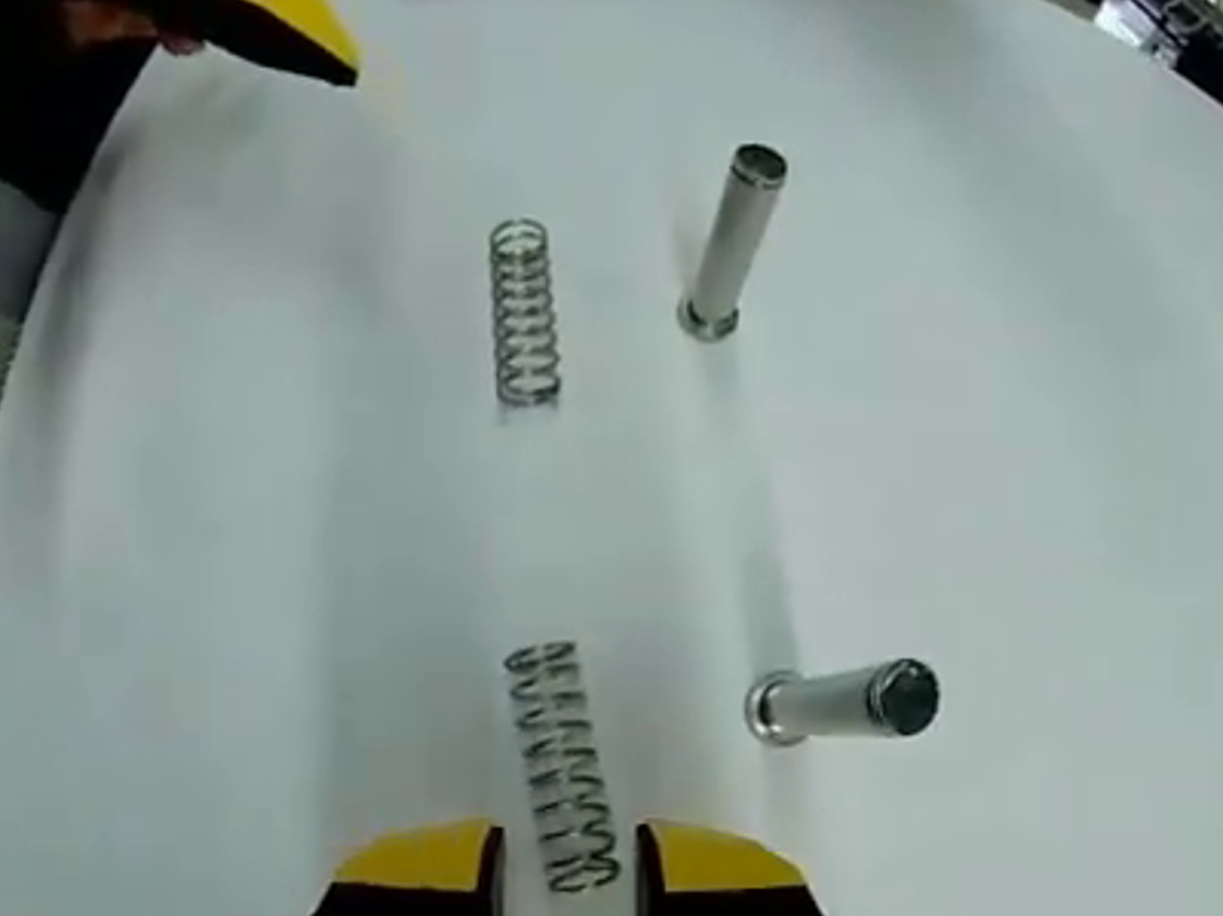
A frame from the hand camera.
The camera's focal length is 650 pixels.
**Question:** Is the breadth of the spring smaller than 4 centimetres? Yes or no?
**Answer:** yes

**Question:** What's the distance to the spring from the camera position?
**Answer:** 13.1 centimetres

